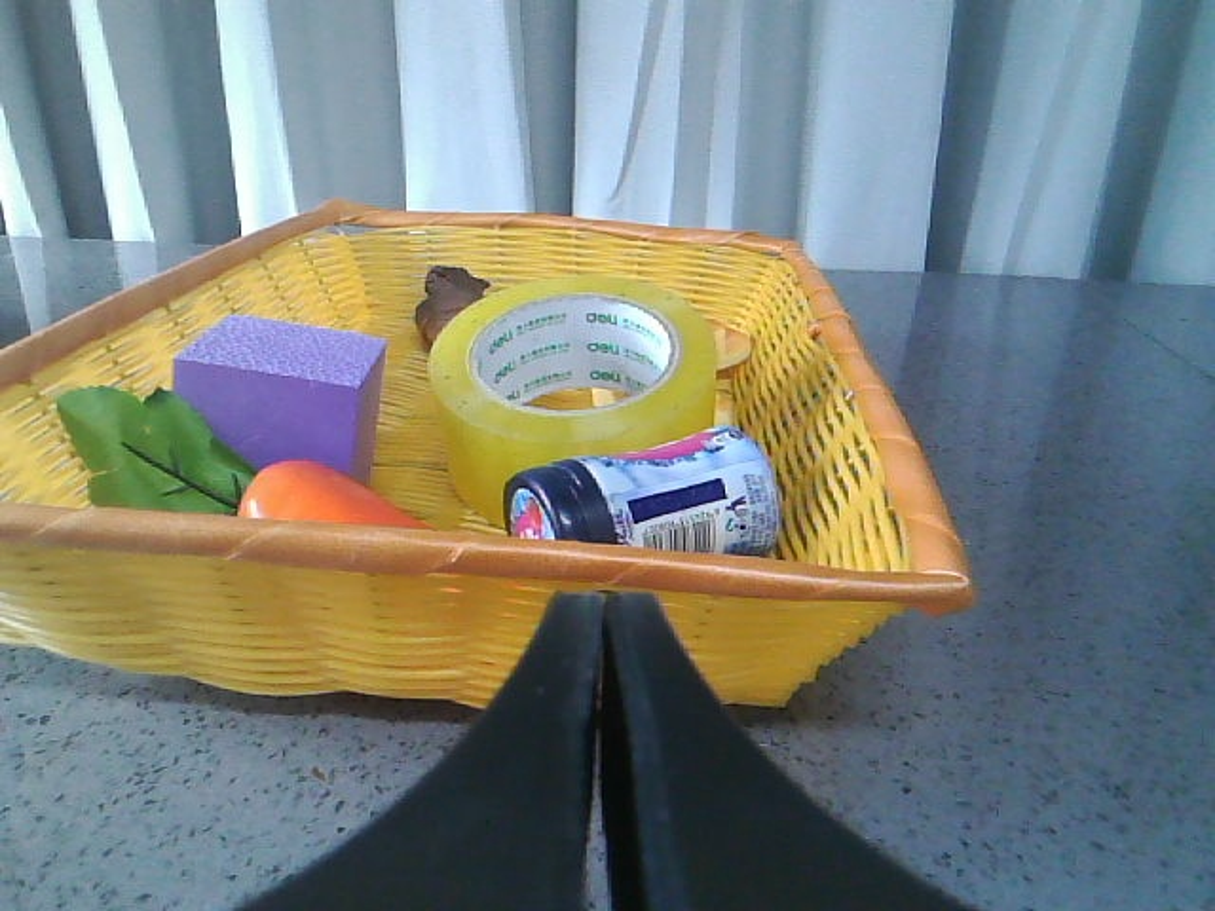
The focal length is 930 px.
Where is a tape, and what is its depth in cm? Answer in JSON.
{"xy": [534, 340], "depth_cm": 40.2}
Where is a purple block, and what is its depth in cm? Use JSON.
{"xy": [285, 390], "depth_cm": 31.7}
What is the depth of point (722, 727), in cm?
8.2
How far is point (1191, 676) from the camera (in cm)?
30.4
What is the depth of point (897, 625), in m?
0.324
